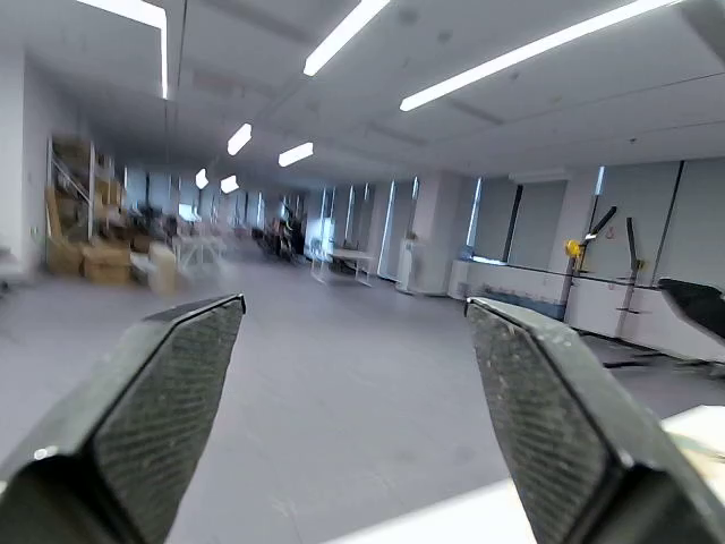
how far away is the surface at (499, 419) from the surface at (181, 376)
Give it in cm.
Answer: 7.0
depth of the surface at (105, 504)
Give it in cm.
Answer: 5.3
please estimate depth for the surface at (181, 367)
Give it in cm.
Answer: 7.0
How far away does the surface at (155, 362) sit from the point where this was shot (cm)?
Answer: 6.3
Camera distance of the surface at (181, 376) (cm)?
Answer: 7.0
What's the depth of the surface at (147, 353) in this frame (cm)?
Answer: 6.2
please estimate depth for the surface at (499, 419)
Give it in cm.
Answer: 8.0
